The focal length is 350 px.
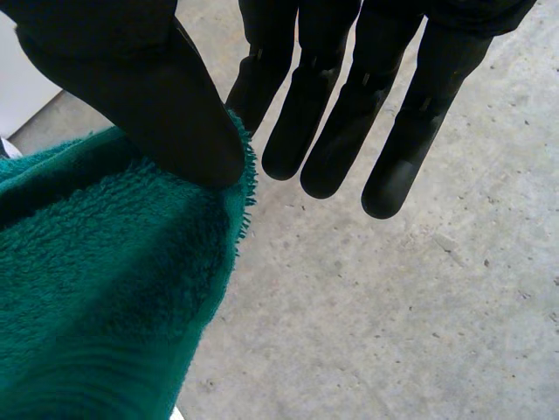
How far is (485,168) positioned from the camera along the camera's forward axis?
62.9 centimetres

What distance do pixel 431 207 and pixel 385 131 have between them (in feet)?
0.568

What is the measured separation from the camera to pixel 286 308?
2.113ft

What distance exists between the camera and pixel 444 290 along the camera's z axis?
59.6 centimetres

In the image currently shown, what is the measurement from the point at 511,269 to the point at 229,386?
1.772 feet

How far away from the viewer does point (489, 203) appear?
613 millimetres

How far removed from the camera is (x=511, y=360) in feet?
1.810

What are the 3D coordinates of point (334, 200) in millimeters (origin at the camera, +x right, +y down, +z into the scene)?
(114, -12, 673)

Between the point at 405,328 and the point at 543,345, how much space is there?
0.211 metres

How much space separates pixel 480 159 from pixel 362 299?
34.0 centimetres

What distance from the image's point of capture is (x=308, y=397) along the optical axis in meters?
0.601

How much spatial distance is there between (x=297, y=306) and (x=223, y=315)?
14.6 cm

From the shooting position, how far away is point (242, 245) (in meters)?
0.690

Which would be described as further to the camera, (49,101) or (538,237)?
(49,101)

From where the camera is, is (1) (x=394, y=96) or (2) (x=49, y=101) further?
(2) (x=49, y=101)

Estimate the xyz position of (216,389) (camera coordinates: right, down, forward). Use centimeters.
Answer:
(-11.2, 33.9, 63.6)

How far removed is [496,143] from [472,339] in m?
0.356

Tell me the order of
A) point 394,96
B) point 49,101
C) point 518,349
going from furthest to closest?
point 49,101 → point 394,96 → point 518,349

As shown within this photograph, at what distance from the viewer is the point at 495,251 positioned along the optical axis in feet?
1.946

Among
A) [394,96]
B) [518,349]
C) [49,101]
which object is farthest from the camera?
[49,101]

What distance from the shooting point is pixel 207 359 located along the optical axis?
65.2 centimetres

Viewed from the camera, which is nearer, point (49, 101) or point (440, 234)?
point (440, 234)

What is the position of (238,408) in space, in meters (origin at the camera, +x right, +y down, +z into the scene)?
(-0.070, 0.365, 0.621)
